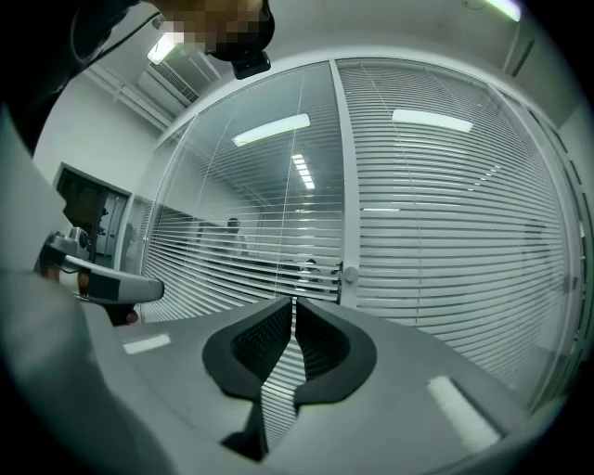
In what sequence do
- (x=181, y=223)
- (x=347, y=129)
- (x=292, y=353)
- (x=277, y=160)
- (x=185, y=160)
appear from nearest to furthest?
(x=292, y=353), (x=347, y=129), (x=277, y=160), (x=181, y=223), (x=185, y=160)

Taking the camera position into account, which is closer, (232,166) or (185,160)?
(232,166)

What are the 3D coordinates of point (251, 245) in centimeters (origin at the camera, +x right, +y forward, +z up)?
(-13.2, 39.7, -3.2)

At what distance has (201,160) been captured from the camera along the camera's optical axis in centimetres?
60.4

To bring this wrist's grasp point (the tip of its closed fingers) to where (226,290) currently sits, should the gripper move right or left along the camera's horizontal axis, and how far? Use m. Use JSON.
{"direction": "left", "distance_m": 0.210}

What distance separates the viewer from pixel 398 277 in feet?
0.87

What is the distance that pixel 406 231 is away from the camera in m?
0.28

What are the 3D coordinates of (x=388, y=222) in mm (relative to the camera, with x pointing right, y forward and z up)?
(215, 297, 29)

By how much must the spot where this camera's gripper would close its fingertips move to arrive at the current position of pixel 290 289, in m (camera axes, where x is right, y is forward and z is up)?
(-0.009, 0.226, -0.085)

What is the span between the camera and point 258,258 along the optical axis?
38.1 cm

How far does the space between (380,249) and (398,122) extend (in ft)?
1.39

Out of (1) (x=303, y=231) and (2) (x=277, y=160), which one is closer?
(1) (x=303, y=231)

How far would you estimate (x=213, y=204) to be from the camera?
1.612ft

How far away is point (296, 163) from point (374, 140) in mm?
250

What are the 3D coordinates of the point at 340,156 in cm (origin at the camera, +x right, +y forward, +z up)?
(12.2, 36.1, 22.3)

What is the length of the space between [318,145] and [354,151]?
5.07 inches

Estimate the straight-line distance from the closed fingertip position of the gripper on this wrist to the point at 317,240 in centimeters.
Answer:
24.3

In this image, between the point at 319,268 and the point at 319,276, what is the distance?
20 mm

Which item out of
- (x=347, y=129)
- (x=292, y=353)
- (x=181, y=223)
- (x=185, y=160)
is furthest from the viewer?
(x=185, y=160)

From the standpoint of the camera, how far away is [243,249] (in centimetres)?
40.3

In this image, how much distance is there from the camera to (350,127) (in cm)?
33.8

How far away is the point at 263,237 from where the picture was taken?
390mm

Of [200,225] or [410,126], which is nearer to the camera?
[410,126]

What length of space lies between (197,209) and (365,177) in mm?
636

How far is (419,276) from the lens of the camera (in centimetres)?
24.7

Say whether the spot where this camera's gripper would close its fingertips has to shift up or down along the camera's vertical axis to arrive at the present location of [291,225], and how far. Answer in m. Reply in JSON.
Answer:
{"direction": "up", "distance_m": 0.075}

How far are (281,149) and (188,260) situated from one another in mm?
546
